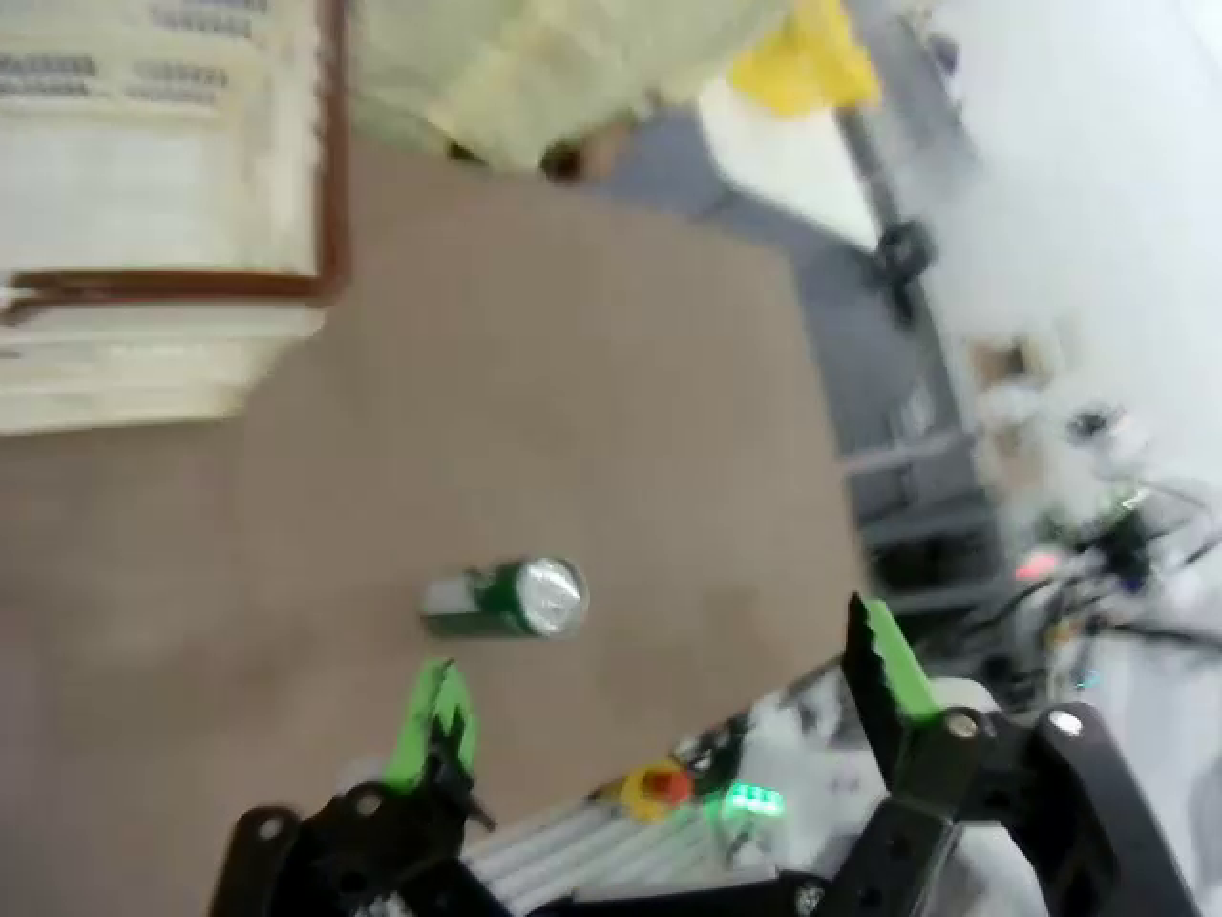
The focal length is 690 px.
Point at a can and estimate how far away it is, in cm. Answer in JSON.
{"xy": [503, 597], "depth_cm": 40.8}
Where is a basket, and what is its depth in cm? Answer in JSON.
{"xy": [117, 363], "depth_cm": 27.2}
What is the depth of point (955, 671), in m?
2.51
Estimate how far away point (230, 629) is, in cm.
39.1
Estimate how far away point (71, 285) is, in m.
0.20
